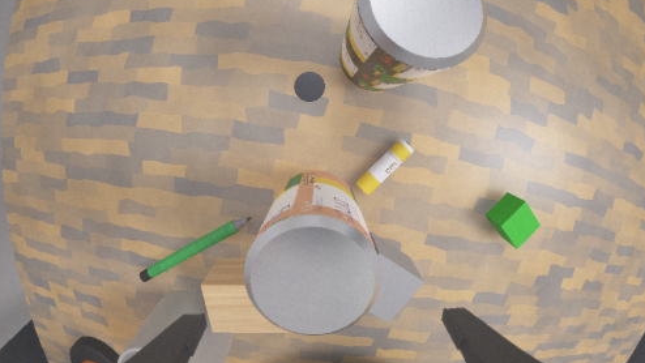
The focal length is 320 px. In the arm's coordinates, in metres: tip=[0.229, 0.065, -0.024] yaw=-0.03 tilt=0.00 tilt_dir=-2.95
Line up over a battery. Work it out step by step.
Battery: pixel (384, 166)
Going straight down, the gripper lands at: (323, 268)
Error right in the image ≈ 0.047 m
Error up in the image ≈ 0.028 m
Image right, in the arm's axes = (cos(yaw), sin(yaw)) = (cos(-0.03), sin(-0.03)) = (1.000, -0.030)
Image up, in the arm's axes = (-sin(yaw), cos(yaw)) = (0.030, 1.000)
Move = error right × image right + error up × image up = 0.047 × (1.000, -0.030) + 0.028 × (0.030, 1.000) = (0.048, 0.027) m
Goal = tip + move = (0.229, 0.065) + (0.048, 0.027) = (0.277, 0.092) m
Distance to move = √(0.048² + 0.027²) = 0.055 m
Already lined up (within 0.02 m)? 0.055 ≥ 0.02, so no
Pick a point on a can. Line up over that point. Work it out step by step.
Can: pixel (314, 259)
Going straight down, the gripper lands at: (323, 268)
Error right in the image ≈ -0.004 m
Error up in the image ≈ 0.005 m
Image right, in the arm's axes = (cos(yaw), sin(yaw)) = (cos(-0.03), sin(-0.03)) = (1.000, -0.030)
Image up, in the arm's axes = (-sin(yaw), cos(yaw)) = (0.030, 1.000)
Move = error right × image right + error up × image up = -0.004 × (1.000, -0.030) + 0.005 × (0.030, 1.000) = (-0.004, 0.005) m
Goal = tip + move = (0.229, 0.065) + (-0.004, 0.005) = (0.225, 0.070) m
Distance to move = √((-0.004)² + 0.005²) = 0.006 m
Already lined up (within 0.02 m)? 0.006 < 0.02, so yes
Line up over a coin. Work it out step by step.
Coin: pixel (310, 86)
Going straight down, the gripper lands at: (323, 268)
Error right in the image ≈ -0.008 m
Error up in the image ≈ 0.089 m
Image right, in the arm's axes = (cos(yaw), sin(yaw)) = (cos(-0.03), sin(-0.03)) = (1.000, -0.030)
Image up, in the arm's axes = (-sin(yaw), cos(yaw)) = (0.030, 1.000)
Move = error right × image right + error up × image up = -0.008 × (1.000, -0.030) + 0.089 × (0.030, 1.000) = (-0.005, 0.089) m
Goal = tip + move = (0.229, 0.065) + (-0.005, 0.089) = (0.224, 0.154) m
Distance to move = √((-0.005)² + 0.089²) = 0.089 m
Already lined up (within 0.02 m)? 0.089 ≥ 0.02, so no
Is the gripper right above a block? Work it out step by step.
Block: pixel (393, 280)
Going straight down, the gripper lands at: (323, 268)
Error right in the image ≈ 0.052 m
Error up in the image ≈ -0.051 m
Image right, in the arm's axes = (cos(yaw), sin(yaw)) = (cos(-0.03), sin(-0.03)) = (1.000, -0.030)
Image up, in the arm's axes = (-sin(yaw), cos(yaw)) = (0.030, 1.000)
Move = error right × image right + error up × image up = 0.052 × (1.000, -0.030) + (-0.051) × (0.030, 1.000) = (0.050, -0.053) m
Goal = tip + move = (0.229, 0.065) + (0.050, -0.053) = (0.279, 0.012) m
Distance to move = √(0.050² + (-0.053)²) = 0.073 m
Lined up (within 0.02 m)? 0.073 ≥ 0.02, so no
